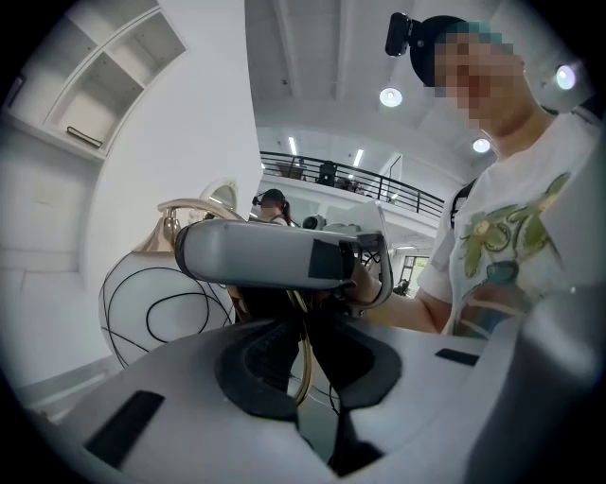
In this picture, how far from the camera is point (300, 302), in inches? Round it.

4 inches

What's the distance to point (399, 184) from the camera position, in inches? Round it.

150 inches

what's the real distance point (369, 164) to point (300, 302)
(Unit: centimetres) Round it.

598 centimetres

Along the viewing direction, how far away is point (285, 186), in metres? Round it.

3.81 metres

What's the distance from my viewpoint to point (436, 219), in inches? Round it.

144 inches

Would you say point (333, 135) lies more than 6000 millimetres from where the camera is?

No

